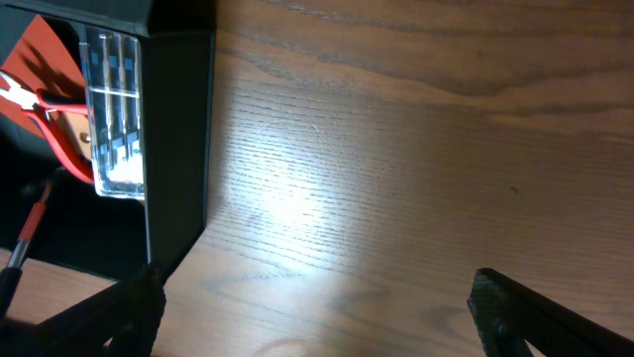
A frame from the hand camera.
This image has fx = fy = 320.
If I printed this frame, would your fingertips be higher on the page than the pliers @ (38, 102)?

No

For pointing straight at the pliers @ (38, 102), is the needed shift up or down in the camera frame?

Up

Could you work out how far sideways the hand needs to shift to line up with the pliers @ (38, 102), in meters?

0.203 meters to the left

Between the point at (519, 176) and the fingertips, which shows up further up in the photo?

The point at (519, 176)

